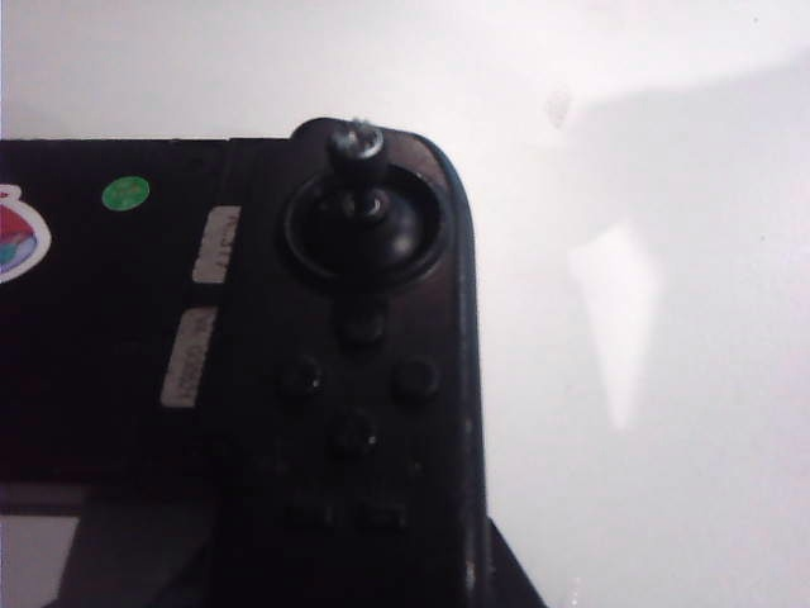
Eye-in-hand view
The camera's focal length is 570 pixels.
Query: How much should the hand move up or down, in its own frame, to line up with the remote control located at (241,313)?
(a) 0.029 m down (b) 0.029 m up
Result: (b)
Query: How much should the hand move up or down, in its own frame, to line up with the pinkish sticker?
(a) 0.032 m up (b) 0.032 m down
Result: (a)
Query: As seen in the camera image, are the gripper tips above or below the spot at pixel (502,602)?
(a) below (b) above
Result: (b)
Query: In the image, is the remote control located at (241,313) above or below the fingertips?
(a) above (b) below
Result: (a)
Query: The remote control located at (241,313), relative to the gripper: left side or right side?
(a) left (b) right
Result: (a)
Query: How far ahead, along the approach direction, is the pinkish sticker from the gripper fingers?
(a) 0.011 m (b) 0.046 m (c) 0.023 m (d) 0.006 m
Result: (b)
